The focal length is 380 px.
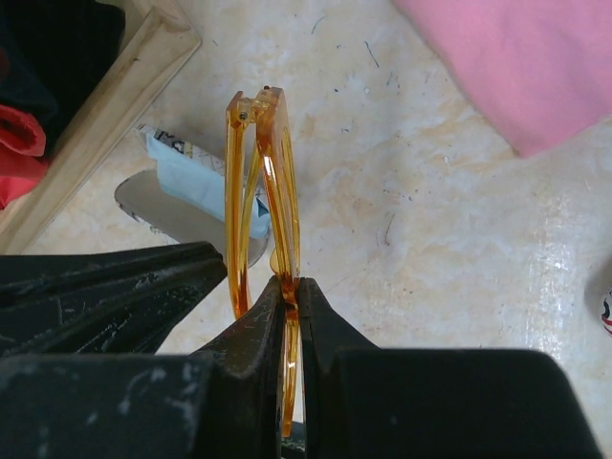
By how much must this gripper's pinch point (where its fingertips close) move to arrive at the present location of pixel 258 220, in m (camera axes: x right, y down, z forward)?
(-0.037, -0.031, 0.178)

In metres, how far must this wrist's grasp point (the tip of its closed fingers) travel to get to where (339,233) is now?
0.178

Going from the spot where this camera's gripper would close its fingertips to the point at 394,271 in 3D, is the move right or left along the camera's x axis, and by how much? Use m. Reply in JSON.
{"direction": "right", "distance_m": 0.076}

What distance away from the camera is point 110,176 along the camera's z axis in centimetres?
42.0

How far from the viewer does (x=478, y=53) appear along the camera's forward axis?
24.6cm

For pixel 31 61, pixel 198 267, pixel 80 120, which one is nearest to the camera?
pixel 198 267

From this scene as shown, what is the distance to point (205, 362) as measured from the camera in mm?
33

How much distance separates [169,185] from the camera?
376mm

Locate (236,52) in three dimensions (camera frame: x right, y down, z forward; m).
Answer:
(-0.064, -0.167, 0.344)

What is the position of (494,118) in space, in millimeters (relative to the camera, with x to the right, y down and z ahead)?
(129, -78, 254)

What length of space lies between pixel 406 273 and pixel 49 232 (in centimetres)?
44.1

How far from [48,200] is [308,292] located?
16.80 inches

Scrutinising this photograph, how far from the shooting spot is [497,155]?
27.1cm

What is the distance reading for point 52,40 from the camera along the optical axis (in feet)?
1.098

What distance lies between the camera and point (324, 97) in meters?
0.316

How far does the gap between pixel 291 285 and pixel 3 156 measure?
305 millimetres

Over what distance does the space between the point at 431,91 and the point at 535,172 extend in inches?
3.77

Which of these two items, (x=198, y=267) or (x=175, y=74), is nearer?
(x=198, y=267)

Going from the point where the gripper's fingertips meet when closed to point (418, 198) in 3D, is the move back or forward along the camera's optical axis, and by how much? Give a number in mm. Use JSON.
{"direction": "forward", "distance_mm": 146}

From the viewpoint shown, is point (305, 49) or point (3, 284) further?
point (305, 49)

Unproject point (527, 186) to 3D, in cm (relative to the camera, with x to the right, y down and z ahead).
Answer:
(15.8, -3.3, 26.5)

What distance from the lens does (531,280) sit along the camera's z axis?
27.0 centimetres

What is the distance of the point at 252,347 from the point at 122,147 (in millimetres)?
398

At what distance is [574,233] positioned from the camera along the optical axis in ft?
0.844

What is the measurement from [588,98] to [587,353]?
17.3 centimetres

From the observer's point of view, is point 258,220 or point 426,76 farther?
point 258,220

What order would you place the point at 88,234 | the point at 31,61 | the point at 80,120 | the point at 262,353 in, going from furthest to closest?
1. the point at 88,234
2. the point at 80,120
3. the point at 31,61
4. the point at 262,353
